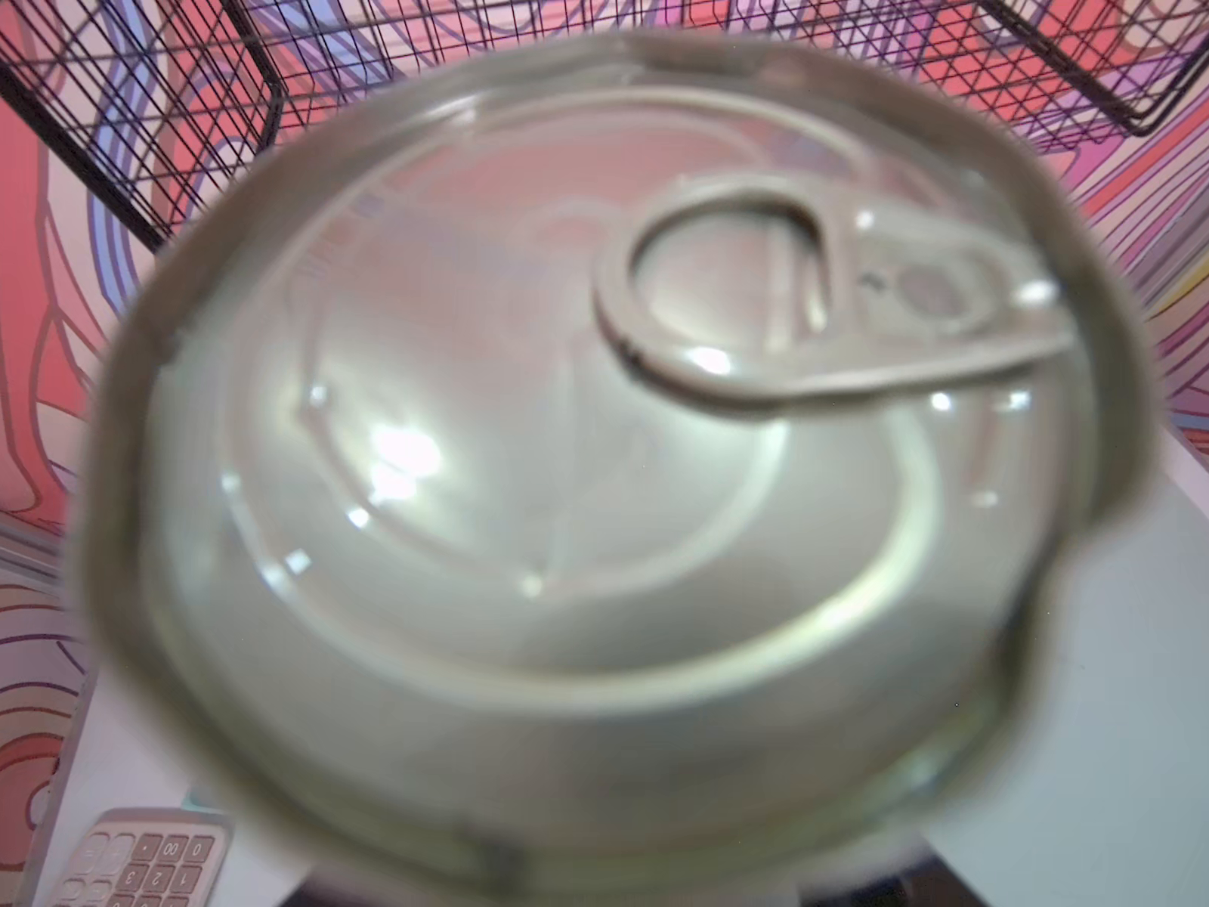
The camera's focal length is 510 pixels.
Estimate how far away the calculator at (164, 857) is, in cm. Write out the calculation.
Physical size: about 12.1 cm
Edge pixels: (71, 857), (223, 857)
Size in pixels = 223 - 71 = 152 px
Distance = focal length * physical size / size in pixels = 510 * 12.1 / 152 = 40.6 cm
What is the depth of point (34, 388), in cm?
38.7
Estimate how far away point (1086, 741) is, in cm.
40.6
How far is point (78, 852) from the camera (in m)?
0.403
